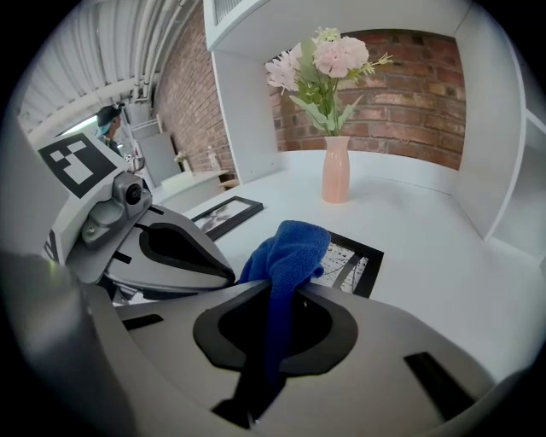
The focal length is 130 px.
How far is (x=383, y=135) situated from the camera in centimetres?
33.1

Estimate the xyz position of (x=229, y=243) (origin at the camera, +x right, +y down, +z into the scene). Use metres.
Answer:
(-0.081, 0.042, 0.200)

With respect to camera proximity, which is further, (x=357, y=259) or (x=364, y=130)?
(x=364, y=130)

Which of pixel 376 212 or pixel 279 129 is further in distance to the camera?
pixel 279 129

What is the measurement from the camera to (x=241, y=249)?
0.607ft

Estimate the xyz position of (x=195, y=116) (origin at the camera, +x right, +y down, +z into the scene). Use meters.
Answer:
(-0.801, -0.969, 0.916)

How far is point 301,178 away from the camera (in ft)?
1.399

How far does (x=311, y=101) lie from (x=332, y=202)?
0.189m

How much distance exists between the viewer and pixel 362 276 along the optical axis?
109mm

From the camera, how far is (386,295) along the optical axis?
3.74 inches

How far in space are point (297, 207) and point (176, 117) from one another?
7.020 feet

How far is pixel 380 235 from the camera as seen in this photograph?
0.532ft

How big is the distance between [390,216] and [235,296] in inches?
10.44

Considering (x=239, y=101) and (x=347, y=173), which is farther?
(x=239, y=101)

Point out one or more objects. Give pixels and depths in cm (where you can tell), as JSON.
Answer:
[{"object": "white desk", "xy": [426, 230]}, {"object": "blue cloth", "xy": [286, 248], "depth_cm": 11.0}]

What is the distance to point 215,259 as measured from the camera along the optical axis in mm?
111

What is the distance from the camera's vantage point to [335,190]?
0.242 m

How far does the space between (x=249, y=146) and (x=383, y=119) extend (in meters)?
0.491
